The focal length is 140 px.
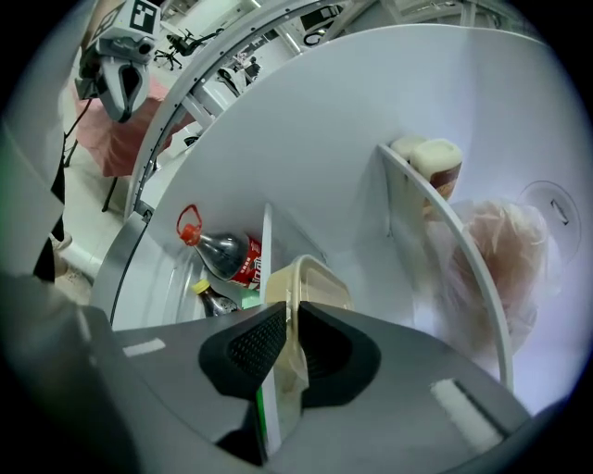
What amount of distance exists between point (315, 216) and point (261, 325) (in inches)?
8.82

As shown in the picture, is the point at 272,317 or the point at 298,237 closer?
the point at 272,317

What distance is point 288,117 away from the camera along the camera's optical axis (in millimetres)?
139

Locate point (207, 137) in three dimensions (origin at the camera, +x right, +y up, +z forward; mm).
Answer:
(-116, 126, 146)

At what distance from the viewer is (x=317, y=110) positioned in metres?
0.133

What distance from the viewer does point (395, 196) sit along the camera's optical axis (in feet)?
0.660

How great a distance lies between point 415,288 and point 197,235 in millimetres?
468

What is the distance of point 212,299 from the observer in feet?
0.686

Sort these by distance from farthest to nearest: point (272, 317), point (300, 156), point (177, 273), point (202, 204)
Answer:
1. point (177, 273)
2. point (202, 204)
3. point (300, 156)
4. point (272, 317)

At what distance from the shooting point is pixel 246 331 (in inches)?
2.39

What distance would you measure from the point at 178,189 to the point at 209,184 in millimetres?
67

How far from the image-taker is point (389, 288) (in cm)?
29.9

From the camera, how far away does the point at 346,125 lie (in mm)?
146

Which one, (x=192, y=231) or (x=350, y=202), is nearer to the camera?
(x=192, y=231)

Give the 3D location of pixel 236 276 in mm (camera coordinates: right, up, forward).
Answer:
(-107, -80, 242)

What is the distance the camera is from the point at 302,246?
31.3 cm

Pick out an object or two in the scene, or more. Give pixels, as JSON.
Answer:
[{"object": "beige plastic container", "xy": [322, 277]}]

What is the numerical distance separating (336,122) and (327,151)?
40 millimetres
